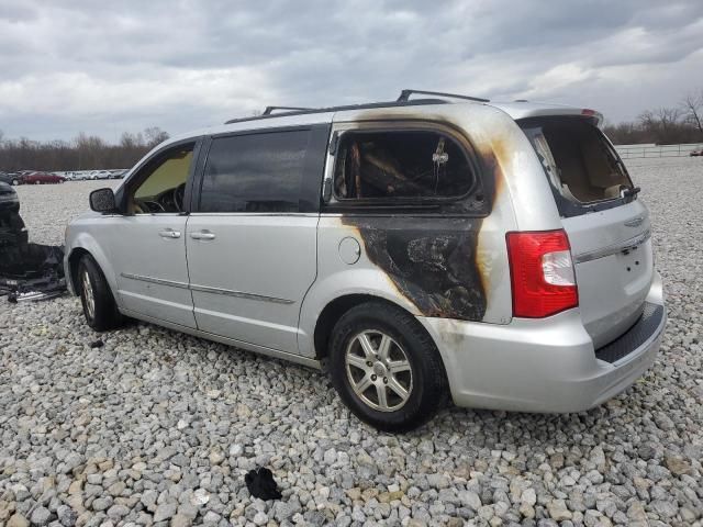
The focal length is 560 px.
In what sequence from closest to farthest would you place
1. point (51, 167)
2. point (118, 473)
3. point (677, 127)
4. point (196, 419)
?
point (118, 473) < point (196, 419) < point (677, 127) < point (51, 167)

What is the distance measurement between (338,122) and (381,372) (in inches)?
58.4

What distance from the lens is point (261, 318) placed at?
3723mm

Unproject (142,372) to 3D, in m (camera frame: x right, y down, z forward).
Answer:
(-1.62, 0.85, 4.34)

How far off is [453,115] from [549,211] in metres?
0.70

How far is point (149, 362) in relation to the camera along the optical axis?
14.8 feet

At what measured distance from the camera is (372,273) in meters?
3.04

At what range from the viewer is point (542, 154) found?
9.08 feet

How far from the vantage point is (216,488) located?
2.82 metres

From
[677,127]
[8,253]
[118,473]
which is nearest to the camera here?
[118,473]

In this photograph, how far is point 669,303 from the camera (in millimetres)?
5504

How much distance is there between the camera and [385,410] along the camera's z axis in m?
3.19

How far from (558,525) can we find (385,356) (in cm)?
116

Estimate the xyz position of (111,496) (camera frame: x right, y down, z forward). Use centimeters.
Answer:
(-119, 116, 278)

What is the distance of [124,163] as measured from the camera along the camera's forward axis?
77.0 m

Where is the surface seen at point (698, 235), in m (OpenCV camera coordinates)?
(5.84, -0.47, 9.44)

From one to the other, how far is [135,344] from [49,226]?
11548 mm

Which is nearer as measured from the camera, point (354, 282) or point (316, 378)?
point (354, 282)

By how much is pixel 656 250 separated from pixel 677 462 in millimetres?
6268

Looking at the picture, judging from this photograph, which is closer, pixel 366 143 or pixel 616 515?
pixel 616 515

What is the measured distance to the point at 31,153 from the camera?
254 feet

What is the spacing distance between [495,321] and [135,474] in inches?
80.1

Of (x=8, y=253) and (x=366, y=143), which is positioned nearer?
(x=366, y=143)
